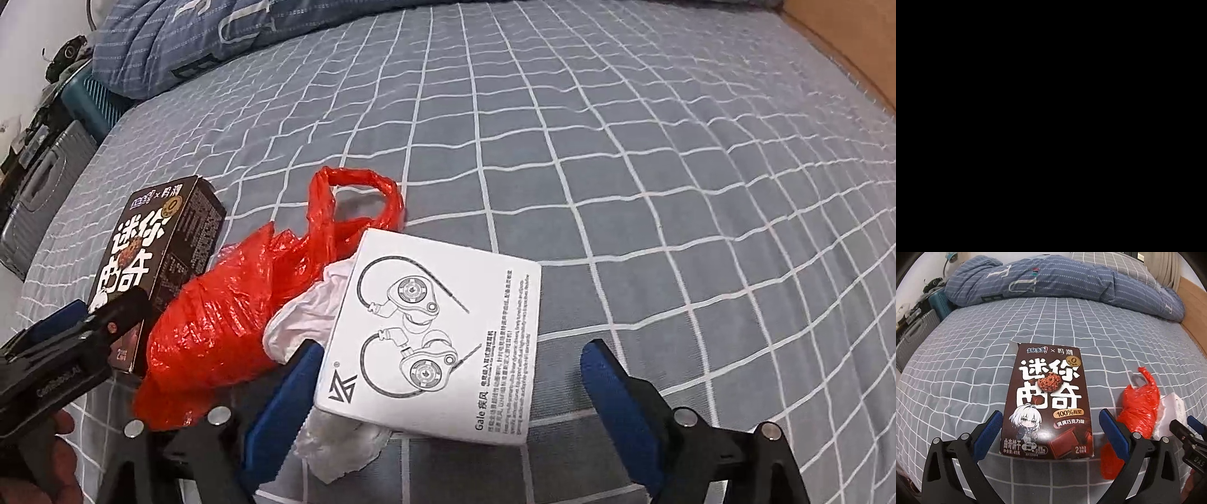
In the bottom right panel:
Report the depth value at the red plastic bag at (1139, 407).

~4.3 inches

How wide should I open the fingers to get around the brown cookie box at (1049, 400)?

~3.5 inches

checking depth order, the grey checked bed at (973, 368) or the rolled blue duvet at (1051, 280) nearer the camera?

the grey checked bed

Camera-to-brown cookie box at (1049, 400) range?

~4.8 inches

